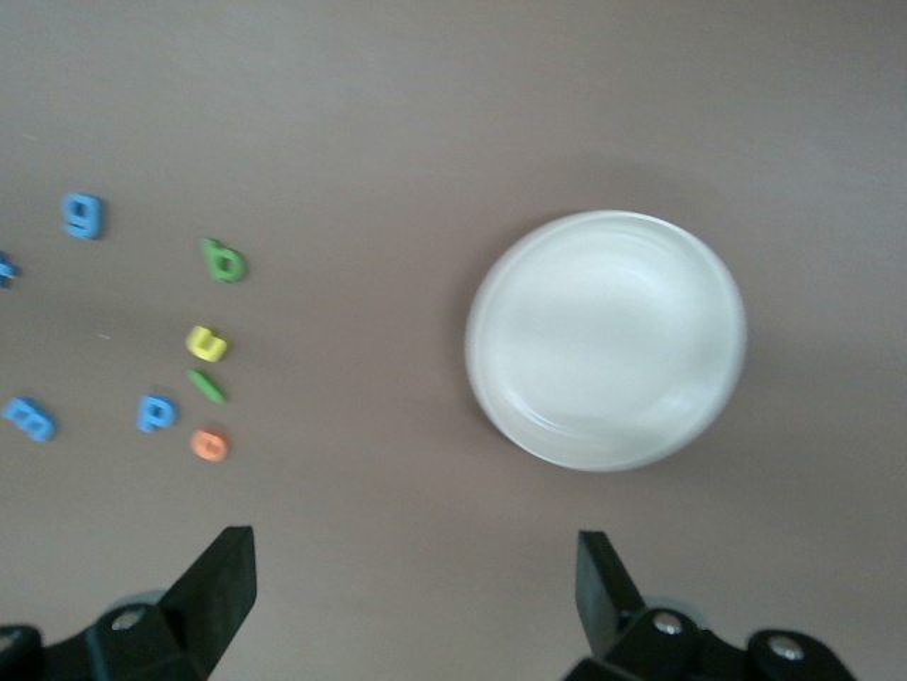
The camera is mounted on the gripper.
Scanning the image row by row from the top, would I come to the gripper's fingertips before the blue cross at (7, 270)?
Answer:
No.
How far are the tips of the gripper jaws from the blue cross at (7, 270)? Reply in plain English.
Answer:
I estimate 447 mm.
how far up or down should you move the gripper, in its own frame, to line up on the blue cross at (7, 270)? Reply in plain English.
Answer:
Shift 86 mm up.
